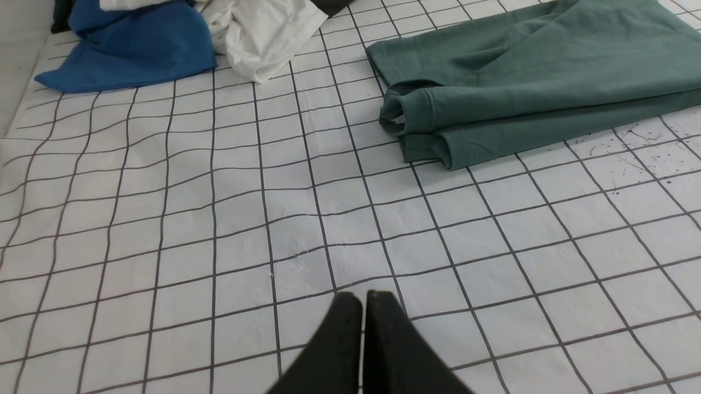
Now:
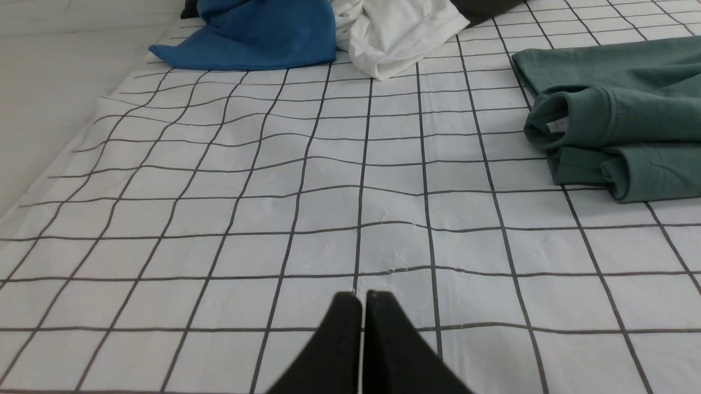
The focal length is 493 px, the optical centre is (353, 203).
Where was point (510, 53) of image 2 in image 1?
[365, 44]
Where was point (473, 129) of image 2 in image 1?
[343, 122]
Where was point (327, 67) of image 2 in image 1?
[211, 74]
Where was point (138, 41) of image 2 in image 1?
[13, 63]
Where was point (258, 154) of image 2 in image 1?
[169, 172]
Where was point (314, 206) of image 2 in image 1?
[228, 213]
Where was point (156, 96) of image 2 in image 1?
[55, 126]
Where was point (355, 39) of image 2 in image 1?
[232, 48]
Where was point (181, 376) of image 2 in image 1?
[156, 365]
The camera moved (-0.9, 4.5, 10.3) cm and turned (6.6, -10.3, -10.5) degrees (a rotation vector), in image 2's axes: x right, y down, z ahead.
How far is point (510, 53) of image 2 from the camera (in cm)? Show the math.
In image 1: (365, 44)
Lens distortion: small
With the camera's turn undone = (365, 44) rotated by (-6.6, 10.3, 10.5) degrees = (477, 114)
Shift in y = 114 − 53 = 61 px
Pixels from centre = 114 − 203 = -89 px
Depth = (focal length × move down − pixels from centre × move ahead) / shift = (493 × 4.5 − (-89) × 10.3) / 61 = (2218.5 − (-916.7)) / 61 = 3135.2 / 61 = 51.4 cm
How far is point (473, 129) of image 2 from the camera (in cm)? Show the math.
In image 1: (343, 122)
Lens distortion: small
With the camera's turn undone = (343, 122) rotated by (-6.6, 10.3, 10.5) degrees = (441, 186)
Shift in y = 186 − 129 = 57 px
Pixels from centre = 186 − 203 = -17 px
Depth = (focal length × move down − pixels from centre × move ahead) / shift = (493 × 4.5 − (-17) × 10.3) / 57 = (2218.5 − (-175.1)) / 57 = 2393.6 / 57 = 42.0 cm
